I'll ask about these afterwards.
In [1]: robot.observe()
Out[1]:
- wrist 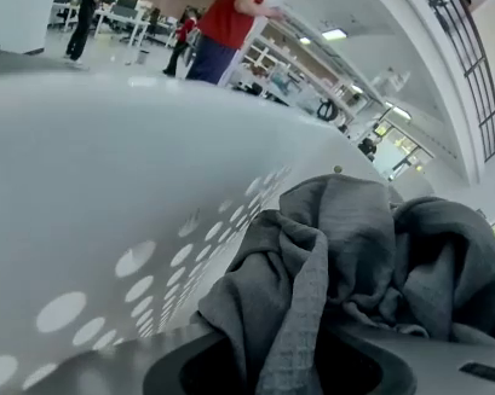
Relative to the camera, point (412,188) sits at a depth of 3.62 m.
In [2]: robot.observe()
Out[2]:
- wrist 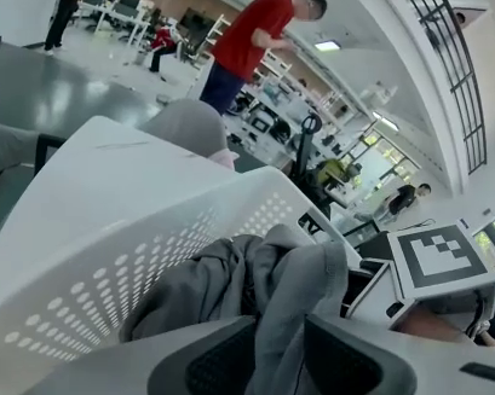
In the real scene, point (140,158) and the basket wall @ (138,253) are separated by 0.40 m, point to point.
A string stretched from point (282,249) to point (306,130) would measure 1.44 m.
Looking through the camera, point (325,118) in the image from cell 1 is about 1.27 m away.
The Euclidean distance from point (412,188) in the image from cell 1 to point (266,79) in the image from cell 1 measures 4.48 m.
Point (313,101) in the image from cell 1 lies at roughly 2.21 m from the camera.
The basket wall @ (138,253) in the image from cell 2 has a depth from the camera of 0.13 m.
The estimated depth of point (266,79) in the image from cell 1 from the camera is 2.11 m.
